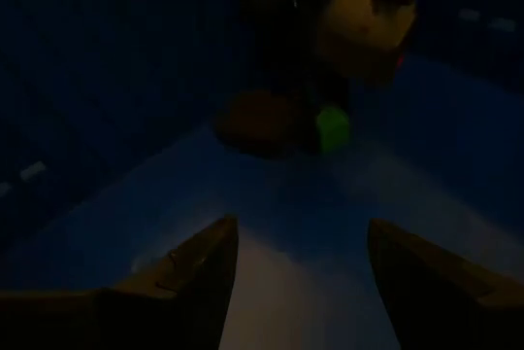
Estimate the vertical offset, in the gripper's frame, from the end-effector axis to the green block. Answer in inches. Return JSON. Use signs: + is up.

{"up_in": 0.1}

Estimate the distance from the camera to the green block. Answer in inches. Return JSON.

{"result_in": 11.4}

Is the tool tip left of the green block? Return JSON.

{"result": true}

